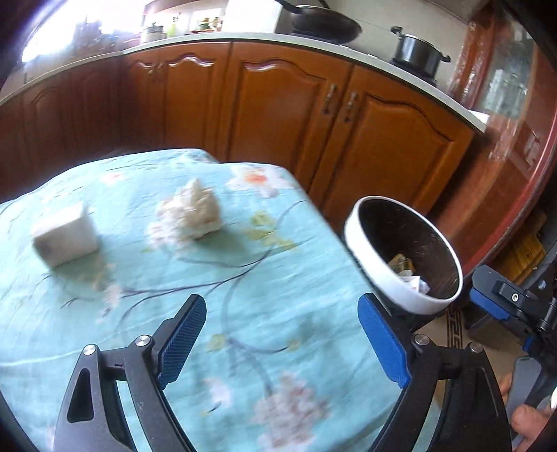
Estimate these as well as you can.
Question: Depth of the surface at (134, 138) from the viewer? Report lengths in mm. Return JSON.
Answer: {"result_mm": 1008}

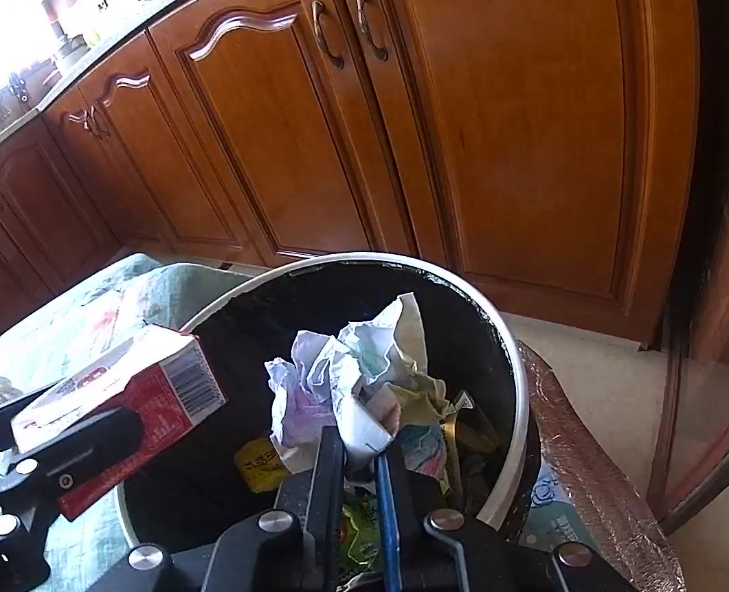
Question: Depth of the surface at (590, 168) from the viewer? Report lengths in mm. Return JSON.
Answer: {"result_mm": 481}

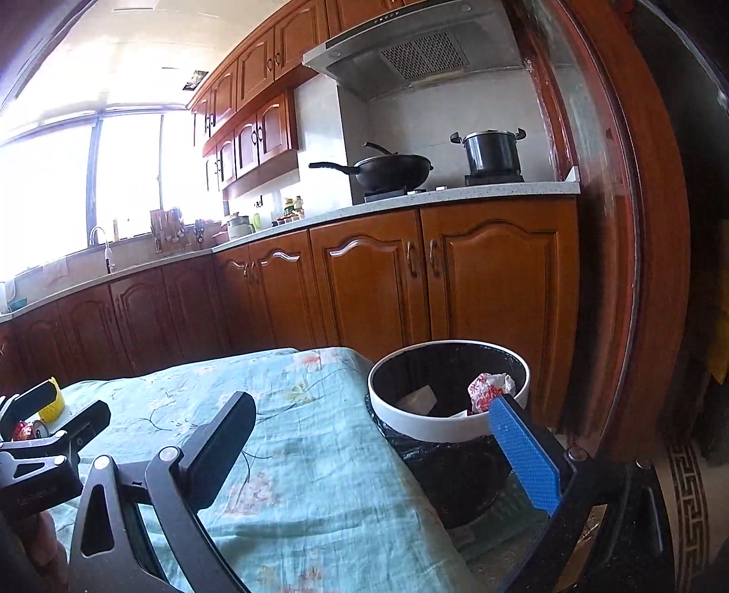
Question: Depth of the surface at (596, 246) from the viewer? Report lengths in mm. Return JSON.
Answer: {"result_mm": 557}

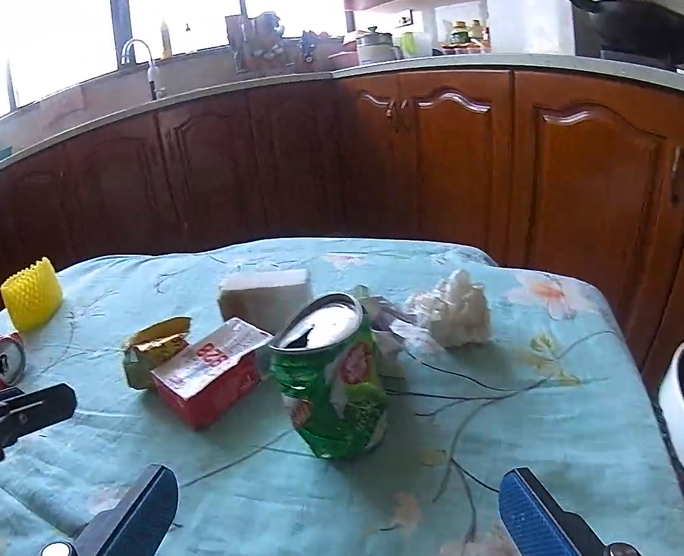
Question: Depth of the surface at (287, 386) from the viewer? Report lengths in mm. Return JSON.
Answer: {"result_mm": 186}

